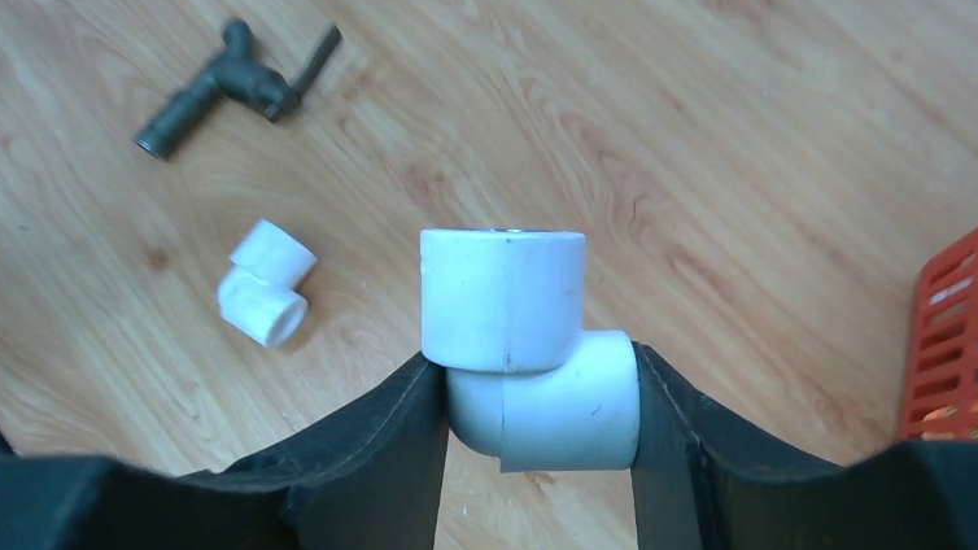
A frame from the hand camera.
Which side of the dark grey faucet would I tap, left or right as seen in the image, to move it closer to the white elbow fitting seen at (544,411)? Left
If the picture were mirrored horizontally, on which side of the white elbow fitting would the dark grey faucet show up, right or left? Right
If someone said the dark grey faucet is nearer the camera than the white elbow fitting, would they be wrong or right? Wrong
Is the sign of range_to(the white elbow fitting) minus range_to(the dark grey faucet) negative or positive? Negative
